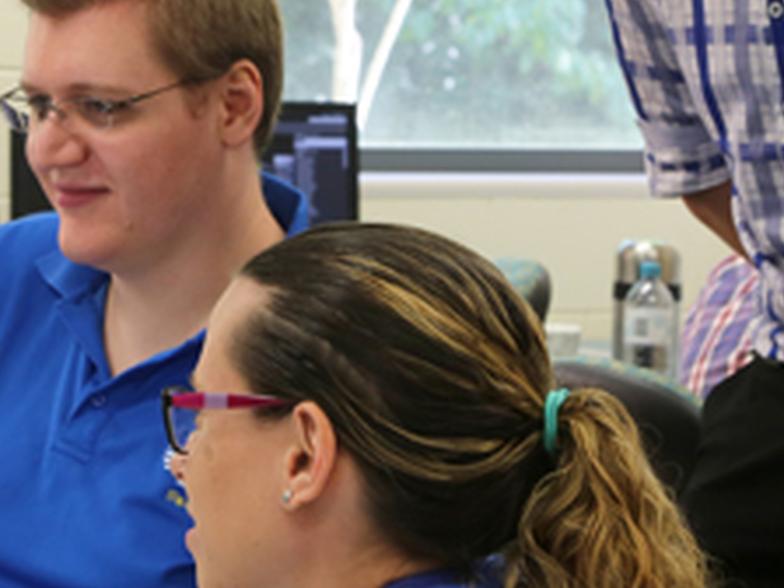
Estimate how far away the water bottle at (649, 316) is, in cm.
348.6
